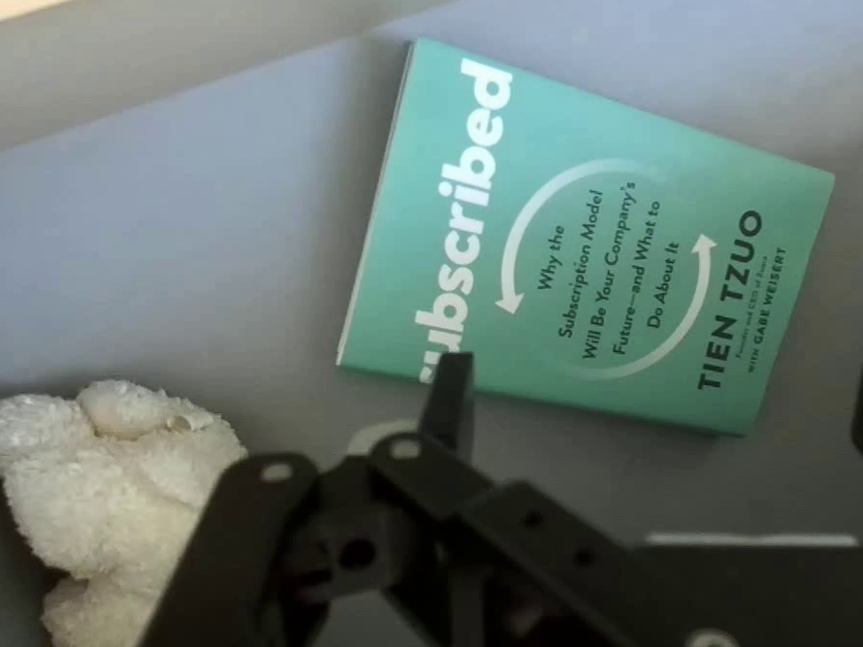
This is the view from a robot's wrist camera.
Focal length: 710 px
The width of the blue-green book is 158 mm.
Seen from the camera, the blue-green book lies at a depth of 365 mm.
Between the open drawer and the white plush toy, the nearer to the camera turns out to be the white plush toy.
